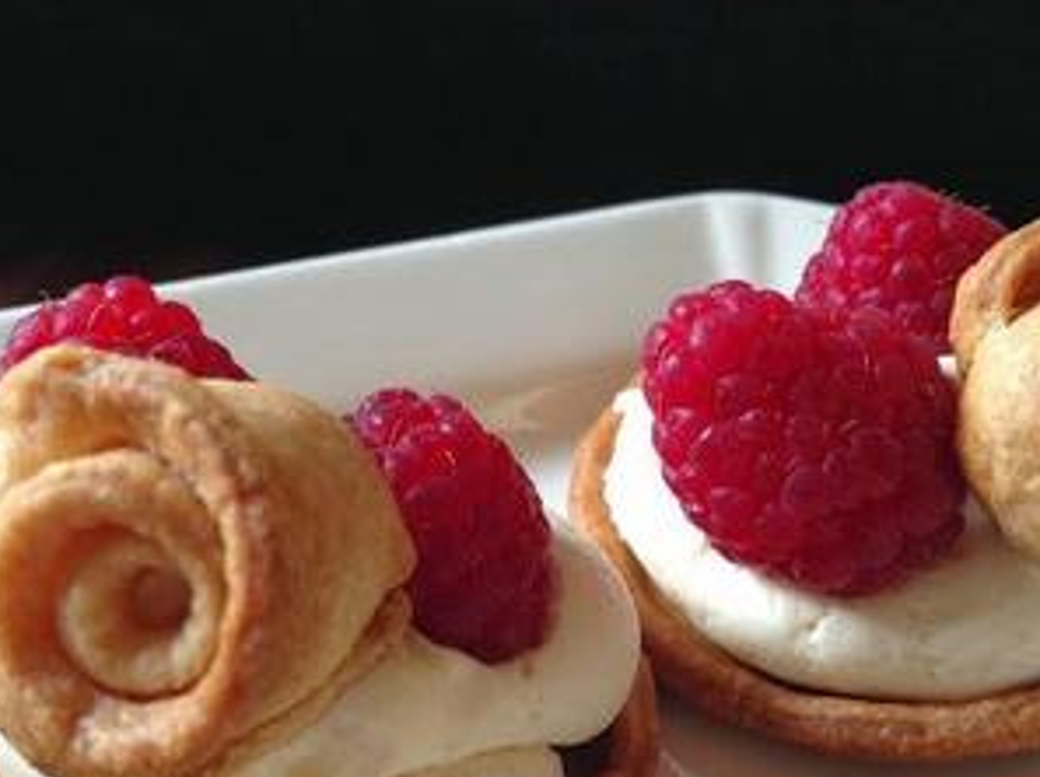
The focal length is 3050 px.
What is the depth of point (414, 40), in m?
0.302
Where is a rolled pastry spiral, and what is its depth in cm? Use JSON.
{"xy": [166, 568], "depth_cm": 20.2}
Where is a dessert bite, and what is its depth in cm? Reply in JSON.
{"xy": [271, 680], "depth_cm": 19.9}
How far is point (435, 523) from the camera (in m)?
0.216
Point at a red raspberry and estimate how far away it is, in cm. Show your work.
Location: (803, 435)
Endpoints: (660, 323), (947, 547)
Span in pixels = √((947 - 660)² + (547 - 323)²) = 364 px
True span ≈ 2.8 cm
Depth = focal length · true span / span in pixels = 3050 · 2.8 / 364 = 23.5 cm
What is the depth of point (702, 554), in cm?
24.2
